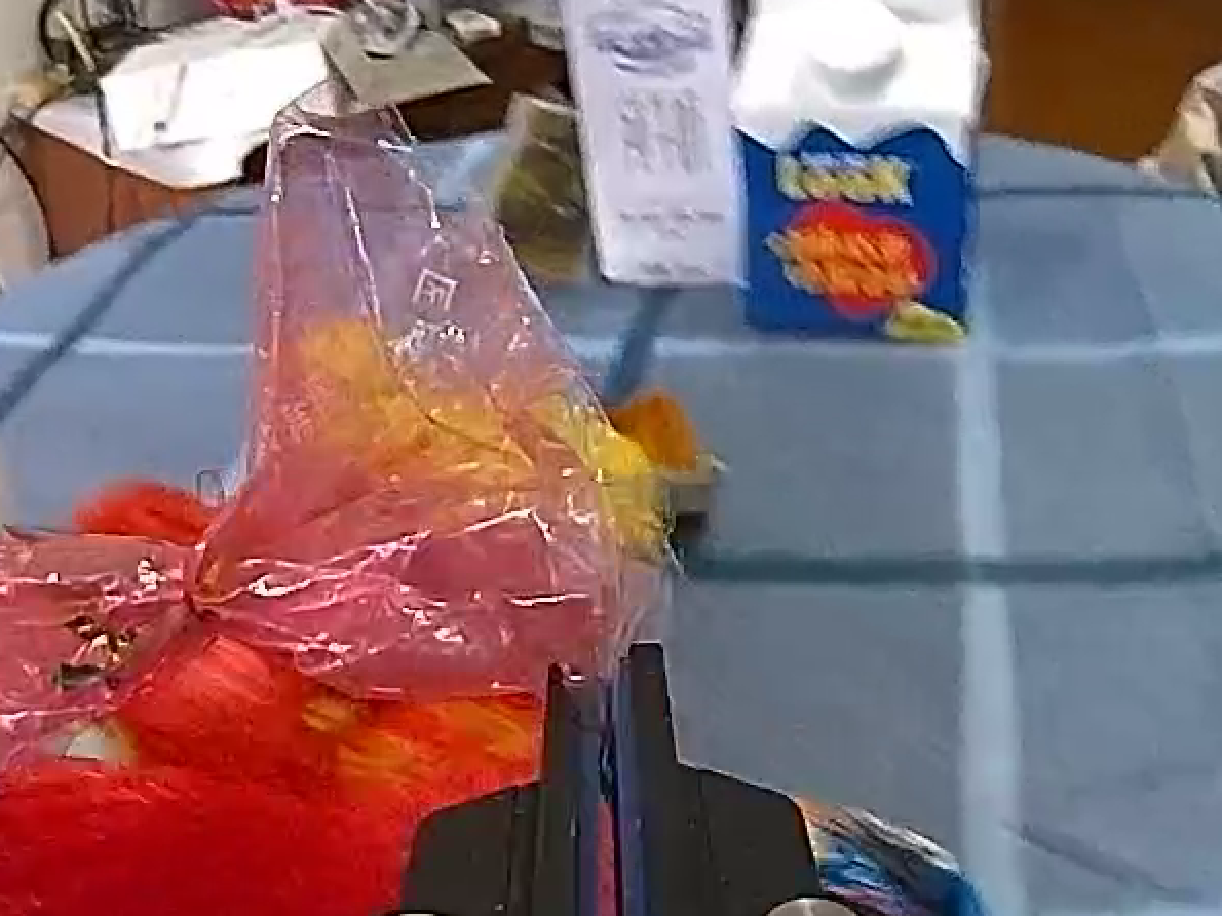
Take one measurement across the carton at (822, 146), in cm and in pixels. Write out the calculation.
Physical size ≈ 7.1 cm
Edge pixels: (738, 140), (971, 157)
Size in pixels = sqrt((971 - 738)^2 + (157 - 140)^2) = 234 px
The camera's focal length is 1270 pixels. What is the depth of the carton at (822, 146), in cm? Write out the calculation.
Depth = focal length * physical size / size in pixels = 1270 * 7.1 / 234 = 38.5 cm
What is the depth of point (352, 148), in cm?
15.5
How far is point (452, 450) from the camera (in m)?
0.139
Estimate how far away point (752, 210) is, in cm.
39.0
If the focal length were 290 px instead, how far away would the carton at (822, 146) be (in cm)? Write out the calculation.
Depth = focal length * physical size / size in pixels = 290 * 7.1 / 234 = 8.8 cm
